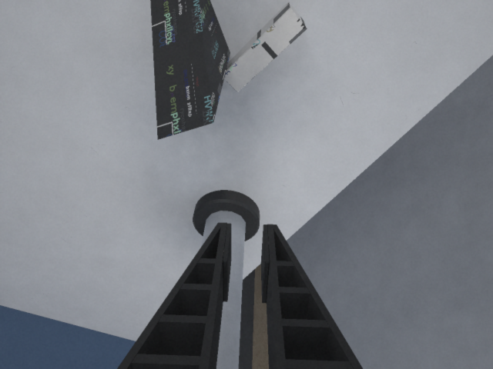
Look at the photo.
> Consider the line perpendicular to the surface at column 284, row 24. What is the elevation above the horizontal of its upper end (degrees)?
90 degrees
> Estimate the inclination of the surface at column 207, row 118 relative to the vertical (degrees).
31 degrees
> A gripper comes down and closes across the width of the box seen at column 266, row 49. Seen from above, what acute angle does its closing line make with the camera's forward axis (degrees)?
44 degrees
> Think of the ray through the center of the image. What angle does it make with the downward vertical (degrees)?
41 degrees
